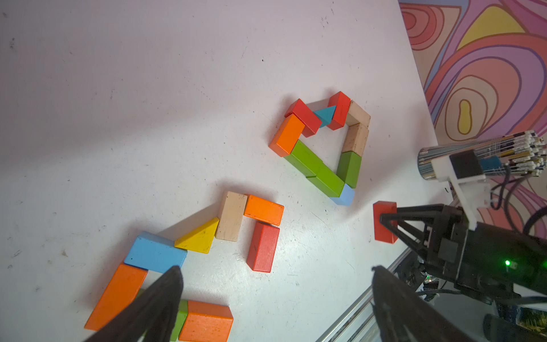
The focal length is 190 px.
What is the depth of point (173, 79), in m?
0.269
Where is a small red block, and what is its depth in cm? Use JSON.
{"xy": [339, 100], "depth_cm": 36.5}
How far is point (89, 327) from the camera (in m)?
0.189
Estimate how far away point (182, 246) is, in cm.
23.2
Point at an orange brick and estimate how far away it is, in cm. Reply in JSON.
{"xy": [263, 210], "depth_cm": 28.0}
